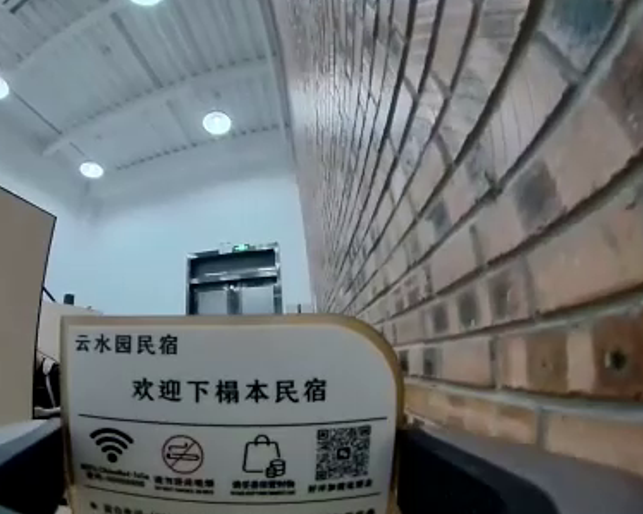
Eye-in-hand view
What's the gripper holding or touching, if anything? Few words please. a white sign with gold edging
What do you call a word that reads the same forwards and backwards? A word that reads the same in both directions is called a palindrome.
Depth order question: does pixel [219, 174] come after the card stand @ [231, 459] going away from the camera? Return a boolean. True
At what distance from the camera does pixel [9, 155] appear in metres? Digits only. 2.4
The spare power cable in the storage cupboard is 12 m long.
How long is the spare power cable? The spare power cable is 12 m long.
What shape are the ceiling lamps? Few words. round
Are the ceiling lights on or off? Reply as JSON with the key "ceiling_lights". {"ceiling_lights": "on"}
